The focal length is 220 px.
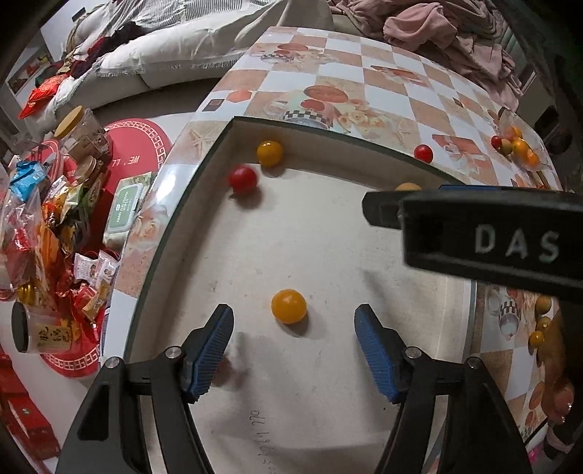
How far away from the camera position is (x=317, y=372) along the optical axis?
12.7 cm

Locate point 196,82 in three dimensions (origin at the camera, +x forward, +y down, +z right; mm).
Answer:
(1035, -1053, -618)

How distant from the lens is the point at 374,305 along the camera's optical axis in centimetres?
14.3

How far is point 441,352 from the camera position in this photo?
129 millimetres

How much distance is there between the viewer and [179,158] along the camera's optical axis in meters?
0.186

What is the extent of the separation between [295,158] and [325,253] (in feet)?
0.292

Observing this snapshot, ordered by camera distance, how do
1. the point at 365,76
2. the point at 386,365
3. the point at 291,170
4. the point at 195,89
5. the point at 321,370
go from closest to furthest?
the point at 386,365 < the point at 321,370 < the point at 291,170 < the point at 365,76 < the point at 195,89

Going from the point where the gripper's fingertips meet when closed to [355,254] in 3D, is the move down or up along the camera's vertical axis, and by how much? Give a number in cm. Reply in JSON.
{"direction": "up", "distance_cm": 3.1}

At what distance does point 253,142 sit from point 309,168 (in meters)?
0.055

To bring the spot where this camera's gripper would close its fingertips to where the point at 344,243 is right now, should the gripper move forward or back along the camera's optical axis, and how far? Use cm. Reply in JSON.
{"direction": "forward", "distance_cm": 2.7}

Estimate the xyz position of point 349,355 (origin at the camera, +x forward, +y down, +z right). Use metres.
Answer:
(0.131, 0.069, 0.036)

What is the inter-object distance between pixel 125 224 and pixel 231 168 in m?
0.266

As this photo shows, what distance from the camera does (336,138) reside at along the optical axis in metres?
0.157

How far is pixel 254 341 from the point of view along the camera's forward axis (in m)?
0.132

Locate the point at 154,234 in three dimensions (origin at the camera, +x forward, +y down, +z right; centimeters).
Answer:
(16.1, -1.2, -11.5)

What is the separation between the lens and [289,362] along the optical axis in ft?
0.422

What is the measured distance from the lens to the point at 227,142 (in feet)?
0.530

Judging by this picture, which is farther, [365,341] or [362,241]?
[362,241]

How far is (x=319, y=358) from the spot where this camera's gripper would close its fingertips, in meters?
0.038

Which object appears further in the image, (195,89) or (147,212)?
(195,89)

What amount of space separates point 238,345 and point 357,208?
131mm

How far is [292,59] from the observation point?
25.3 cm

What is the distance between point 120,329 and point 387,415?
21.5 cm

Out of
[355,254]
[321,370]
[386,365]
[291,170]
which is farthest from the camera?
[291,170]

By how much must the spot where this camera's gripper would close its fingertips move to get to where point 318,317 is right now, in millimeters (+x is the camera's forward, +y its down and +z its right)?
(9, 9, 16)

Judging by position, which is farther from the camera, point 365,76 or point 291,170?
point 365,76

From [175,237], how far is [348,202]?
5.10 inches
